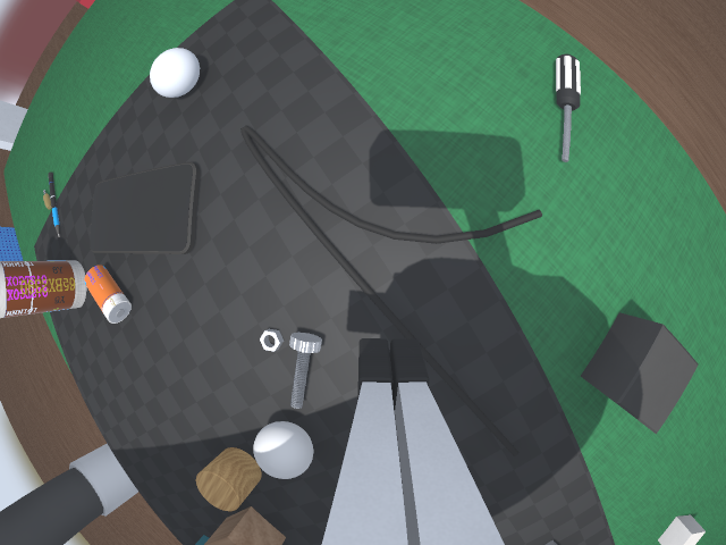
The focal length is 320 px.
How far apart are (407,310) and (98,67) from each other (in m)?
0.462

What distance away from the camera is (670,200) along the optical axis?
0.493ft

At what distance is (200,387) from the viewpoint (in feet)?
0.705

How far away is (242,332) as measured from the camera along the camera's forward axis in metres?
0.206

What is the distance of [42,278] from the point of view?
0.186 metres

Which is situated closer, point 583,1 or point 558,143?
point 558,143

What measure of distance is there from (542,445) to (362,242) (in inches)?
7.31

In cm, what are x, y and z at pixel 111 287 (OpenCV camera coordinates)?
(-21.3, 1.3, 21.1)

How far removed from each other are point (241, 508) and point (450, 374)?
223mm

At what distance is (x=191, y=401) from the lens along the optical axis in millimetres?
217

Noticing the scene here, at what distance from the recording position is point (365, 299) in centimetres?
19.0

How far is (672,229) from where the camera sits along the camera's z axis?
0.151m

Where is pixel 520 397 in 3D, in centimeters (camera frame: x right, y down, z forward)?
(10.0, 8.0, 17.5)

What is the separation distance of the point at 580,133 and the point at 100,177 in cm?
41.5

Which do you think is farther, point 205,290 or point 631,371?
point 205,290

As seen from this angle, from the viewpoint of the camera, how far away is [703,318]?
145 millimetres
